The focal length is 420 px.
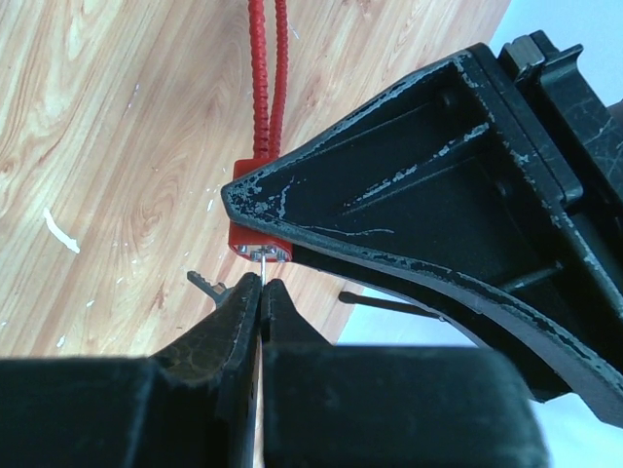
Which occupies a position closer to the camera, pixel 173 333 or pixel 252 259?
pixel 252 259

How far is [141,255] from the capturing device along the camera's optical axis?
25.5 centimetres

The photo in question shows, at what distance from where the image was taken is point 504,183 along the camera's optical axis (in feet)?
0.37

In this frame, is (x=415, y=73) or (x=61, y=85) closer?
(x=415, y=73)

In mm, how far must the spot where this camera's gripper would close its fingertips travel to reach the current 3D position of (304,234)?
33

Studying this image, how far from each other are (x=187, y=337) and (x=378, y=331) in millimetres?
689

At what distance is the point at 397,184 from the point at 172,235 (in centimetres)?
19.0

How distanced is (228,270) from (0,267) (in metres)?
0.18

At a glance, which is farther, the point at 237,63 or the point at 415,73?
the point at 237,63

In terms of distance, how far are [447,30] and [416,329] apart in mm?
458

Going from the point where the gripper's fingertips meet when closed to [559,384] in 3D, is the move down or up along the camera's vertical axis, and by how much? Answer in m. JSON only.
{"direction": "down", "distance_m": 0.031}

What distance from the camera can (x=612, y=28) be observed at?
670 millimetres

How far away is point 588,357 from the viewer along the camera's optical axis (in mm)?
94

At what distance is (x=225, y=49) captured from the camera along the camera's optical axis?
23.9 centimetres

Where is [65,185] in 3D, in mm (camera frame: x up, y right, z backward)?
(23, -118, -191)

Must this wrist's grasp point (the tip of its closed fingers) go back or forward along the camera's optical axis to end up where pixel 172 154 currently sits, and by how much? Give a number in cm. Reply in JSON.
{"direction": "forward", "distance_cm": 9.2}

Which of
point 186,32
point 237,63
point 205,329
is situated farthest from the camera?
point 237,63

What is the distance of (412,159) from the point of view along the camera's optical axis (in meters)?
0.12

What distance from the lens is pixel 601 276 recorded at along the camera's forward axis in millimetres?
97

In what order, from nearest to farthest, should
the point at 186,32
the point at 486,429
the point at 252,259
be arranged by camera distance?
the point at 486,429
the point at 252,259
the point at 186,32

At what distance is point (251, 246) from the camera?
0.14 metres

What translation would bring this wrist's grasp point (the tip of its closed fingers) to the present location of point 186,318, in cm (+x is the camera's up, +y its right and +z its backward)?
(-5.0, -8.2, -17.8)

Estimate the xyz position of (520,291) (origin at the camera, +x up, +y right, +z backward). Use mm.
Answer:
(-14, 51, -106)

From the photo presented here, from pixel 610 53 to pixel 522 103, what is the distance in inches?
28.66

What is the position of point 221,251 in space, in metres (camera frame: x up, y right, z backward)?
(-0.013, -0.071, -0.325)

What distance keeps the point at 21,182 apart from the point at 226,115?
128 mm

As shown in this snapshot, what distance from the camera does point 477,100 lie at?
0.11m
